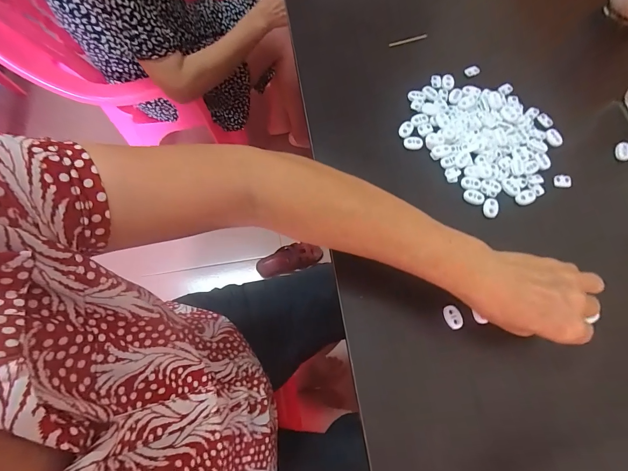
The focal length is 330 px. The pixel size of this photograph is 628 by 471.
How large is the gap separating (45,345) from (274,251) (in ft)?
3.016

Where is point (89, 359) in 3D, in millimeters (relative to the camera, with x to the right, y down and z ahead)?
(-146, 81, 212)

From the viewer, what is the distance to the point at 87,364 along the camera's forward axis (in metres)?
0.212

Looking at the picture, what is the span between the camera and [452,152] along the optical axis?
388 mm

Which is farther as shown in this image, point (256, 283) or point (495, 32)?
point (495, 32)

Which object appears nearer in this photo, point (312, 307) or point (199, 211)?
point (199, 211)

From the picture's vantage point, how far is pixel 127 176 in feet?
0.764

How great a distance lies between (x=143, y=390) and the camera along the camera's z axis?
0.243 m

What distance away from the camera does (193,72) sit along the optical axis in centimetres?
71.1

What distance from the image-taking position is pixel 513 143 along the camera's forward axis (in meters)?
0.394

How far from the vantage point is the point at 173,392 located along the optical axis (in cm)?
25.9

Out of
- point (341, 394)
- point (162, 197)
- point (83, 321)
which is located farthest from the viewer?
point (341, 394)

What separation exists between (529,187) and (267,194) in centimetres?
31.3

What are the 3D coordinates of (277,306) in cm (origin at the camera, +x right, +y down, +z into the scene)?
(-6.1, 12.0, 55.2)

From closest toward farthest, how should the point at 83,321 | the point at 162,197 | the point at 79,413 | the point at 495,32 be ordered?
the point at 79,413 → the point at 83,321 → the point at 162,197 → the point at 495,32

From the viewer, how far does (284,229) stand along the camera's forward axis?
0.271 meters

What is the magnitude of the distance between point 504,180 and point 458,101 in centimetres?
12.1

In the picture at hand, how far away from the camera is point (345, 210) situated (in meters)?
0.257

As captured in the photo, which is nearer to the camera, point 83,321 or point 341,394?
point 83,321

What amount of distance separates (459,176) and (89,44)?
0.846 m

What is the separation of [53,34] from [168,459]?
106.9 centimetres

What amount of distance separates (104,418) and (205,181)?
16.9cm

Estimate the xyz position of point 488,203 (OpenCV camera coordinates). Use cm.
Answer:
(19.7, -3.6, 36.8)
